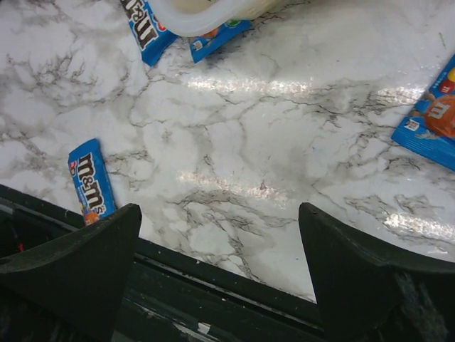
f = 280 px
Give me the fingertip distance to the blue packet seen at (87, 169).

11.3 in.

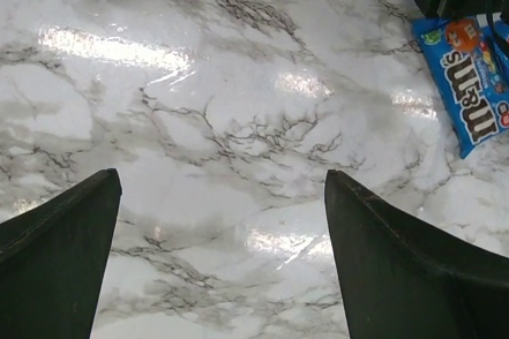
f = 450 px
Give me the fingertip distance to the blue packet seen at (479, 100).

12.8 in.

